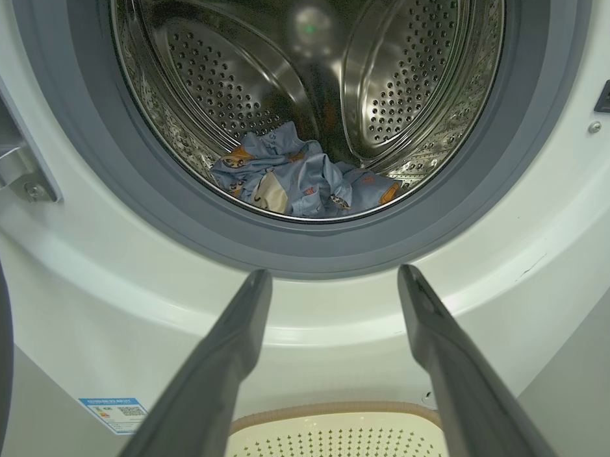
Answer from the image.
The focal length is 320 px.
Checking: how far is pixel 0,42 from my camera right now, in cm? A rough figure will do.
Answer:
16 cm
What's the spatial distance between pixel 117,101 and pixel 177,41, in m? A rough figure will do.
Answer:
0.27 m
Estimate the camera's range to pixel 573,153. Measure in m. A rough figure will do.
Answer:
0.20 m
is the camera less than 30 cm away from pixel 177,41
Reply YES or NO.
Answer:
NO
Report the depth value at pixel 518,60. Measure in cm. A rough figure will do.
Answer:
19 cm
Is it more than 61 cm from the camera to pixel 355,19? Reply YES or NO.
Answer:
NO
